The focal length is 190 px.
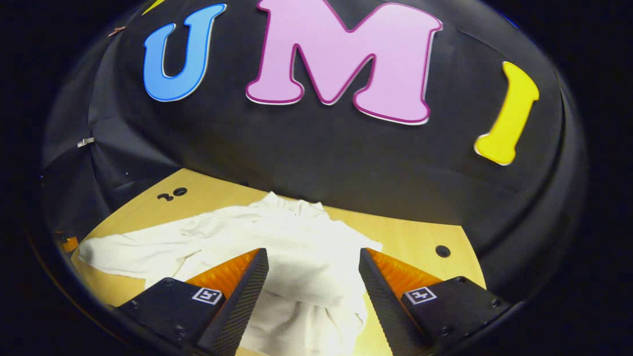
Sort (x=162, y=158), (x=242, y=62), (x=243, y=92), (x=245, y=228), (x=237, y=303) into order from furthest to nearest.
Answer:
(x=162, y=158) → (x=245, y=228) → (x=243, y=92) → (x=242, y=62) → (x=237, y=303)

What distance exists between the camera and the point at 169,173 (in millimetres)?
631

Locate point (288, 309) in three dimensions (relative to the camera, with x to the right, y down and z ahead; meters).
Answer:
(-0.049, 0.284, 0.260)

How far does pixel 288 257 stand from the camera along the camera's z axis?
37.7 centimetres

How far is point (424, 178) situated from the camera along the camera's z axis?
0.428 metres

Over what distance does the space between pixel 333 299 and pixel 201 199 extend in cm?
51.5

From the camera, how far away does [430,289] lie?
0.065 meters

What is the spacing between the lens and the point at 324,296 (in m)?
0.289

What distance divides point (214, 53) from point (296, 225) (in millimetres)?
546

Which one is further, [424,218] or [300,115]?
[424,218]

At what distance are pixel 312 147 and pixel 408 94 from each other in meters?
0.259

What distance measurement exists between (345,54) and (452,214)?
626 mm

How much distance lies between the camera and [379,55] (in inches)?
10.38

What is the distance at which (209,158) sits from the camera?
1.751 feet

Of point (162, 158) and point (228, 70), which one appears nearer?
point (228, 70)

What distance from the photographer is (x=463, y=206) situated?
46.6 cm

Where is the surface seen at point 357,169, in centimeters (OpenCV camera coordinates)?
(10.5, -2.5, 45.3)

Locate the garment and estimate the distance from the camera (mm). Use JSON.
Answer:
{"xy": [290, 248], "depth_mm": 402}

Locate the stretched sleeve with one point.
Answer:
(129,250)
